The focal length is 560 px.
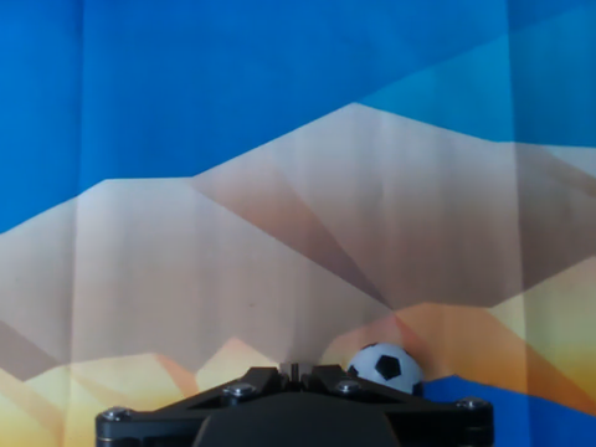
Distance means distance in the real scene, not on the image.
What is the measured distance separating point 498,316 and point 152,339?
169 mm

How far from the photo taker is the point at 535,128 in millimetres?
280

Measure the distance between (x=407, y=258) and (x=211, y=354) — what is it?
0.351 ft

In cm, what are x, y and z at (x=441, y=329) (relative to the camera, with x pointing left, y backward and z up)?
(-7.0, -27.3, -5.2)

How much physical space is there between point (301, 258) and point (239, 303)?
0.038m

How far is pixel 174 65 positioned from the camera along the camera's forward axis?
28.5 cm

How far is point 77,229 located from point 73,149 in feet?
0.131

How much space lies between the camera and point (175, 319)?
27.6cm

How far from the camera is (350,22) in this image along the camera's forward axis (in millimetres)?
285

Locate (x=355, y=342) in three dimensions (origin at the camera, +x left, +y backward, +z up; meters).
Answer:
(-0.028, -0.274, -0.058)

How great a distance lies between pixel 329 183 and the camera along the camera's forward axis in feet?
0.918

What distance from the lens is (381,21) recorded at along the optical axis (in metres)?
0.285

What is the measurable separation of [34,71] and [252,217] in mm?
133

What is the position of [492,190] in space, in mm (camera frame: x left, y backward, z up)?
(-97, -278, 16)

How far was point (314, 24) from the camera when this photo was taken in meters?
0.286

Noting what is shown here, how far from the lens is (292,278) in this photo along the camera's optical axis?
0.277 meters

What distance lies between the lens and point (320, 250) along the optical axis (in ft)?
0.910
